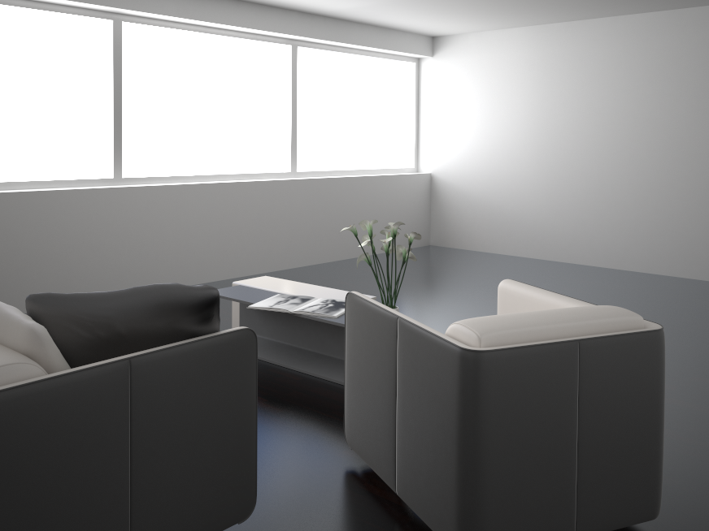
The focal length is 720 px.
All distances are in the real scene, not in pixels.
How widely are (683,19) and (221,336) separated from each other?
597 centimetres

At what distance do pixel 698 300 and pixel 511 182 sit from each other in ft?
8.28

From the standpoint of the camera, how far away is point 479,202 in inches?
321

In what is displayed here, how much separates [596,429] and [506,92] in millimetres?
6038

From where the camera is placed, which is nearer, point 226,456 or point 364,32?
point 226,456

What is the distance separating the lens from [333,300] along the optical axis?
4.16m

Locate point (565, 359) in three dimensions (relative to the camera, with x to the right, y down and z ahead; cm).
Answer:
(62, 27, 218)

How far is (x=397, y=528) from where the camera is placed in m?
2.45

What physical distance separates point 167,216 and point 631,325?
4358 mm

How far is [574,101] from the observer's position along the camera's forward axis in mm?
7223

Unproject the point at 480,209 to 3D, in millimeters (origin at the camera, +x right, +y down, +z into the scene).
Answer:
(1430, -637, 8163)

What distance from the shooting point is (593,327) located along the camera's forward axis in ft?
7.47

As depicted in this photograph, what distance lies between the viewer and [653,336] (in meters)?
2.31

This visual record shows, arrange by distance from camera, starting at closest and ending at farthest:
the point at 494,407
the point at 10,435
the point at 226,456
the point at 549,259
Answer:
the point at 10,435 → the point at 494,407 → the point at 226,456 → the point at 549,259

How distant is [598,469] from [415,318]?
2884 millimetres

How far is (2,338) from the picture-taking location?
195 cm

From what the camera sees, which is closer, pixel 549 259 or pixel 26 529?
pixel 26 529

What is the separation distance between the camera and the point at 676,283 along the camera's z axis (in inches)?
256

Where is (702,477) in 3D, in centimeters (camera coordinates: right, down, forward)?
(129, 78, 283)

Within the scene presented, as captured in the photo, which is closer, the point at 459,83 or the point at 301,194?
the point at 301,194

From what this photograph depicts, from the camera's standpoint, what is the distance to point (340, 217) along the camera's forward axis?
7461mm

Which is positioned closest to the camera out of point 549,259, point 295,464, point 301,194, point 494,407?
point 494,407

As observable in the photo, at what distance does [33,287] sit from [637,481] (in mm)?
4274
